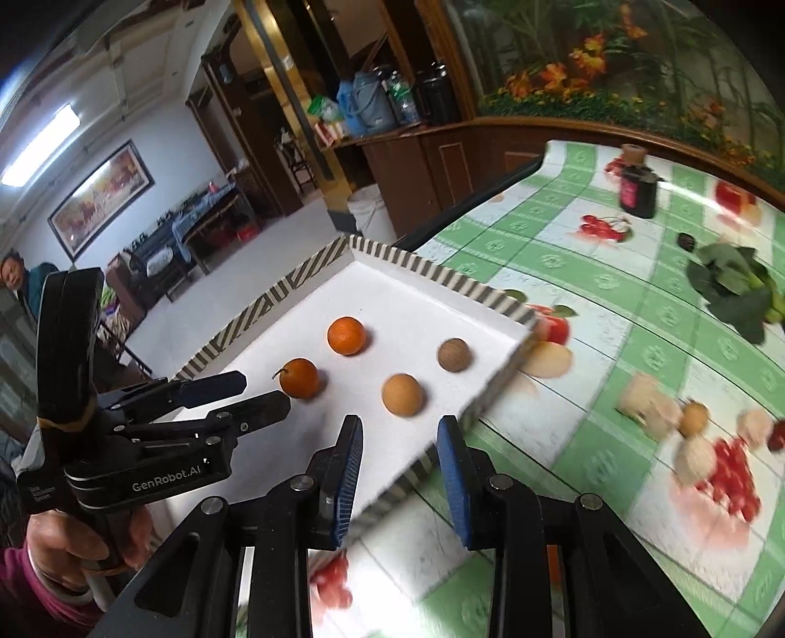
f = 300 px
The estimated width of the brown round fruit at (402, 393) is 2.7 centimeters.
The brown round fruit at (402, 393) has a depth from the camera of 18.7 centimeters.
